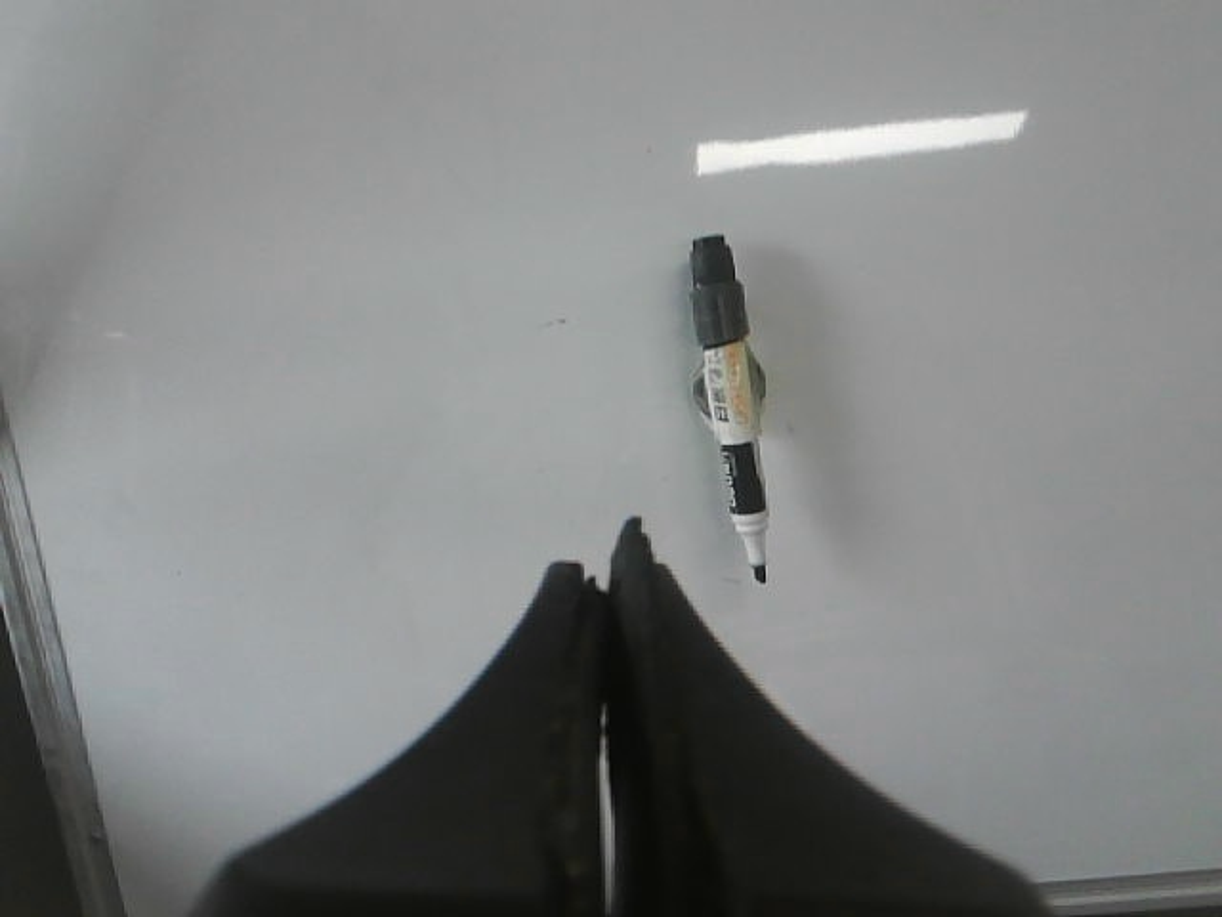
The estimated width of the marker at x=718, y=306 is 0.019 m.
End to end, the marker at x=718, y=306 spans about 0.136 m.
